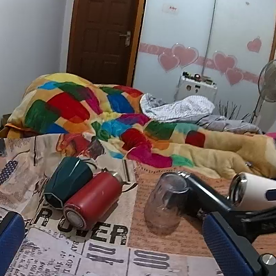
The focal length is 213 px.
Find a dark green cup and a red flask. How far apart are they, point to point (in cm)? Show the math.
Dark green cup: pixel (67, 182), depth ~ 36.4 cm
Red flask: pixel (90, 203), depth ~ 33.4 cm
Gap across the image ~ 5.4 cm
Depth gap = 36.4 - 33.4 = 3.0 cm
Total distance = sqrt(gap across the image**2 + depth gap**2) = sqrt(5.4**2 + 3.0**2) = 6.2 cm
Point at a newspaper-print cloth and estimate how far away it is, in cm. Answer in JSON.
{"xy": [99, 262], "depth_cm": 29.5}
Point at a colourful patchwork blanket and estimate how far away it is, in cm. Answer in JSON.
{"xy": [113, 118], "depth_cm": 97.7}
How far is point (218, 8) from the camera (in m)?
1.604
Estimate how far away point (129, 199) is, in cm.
42.0
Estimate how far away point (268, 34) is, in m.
1.578
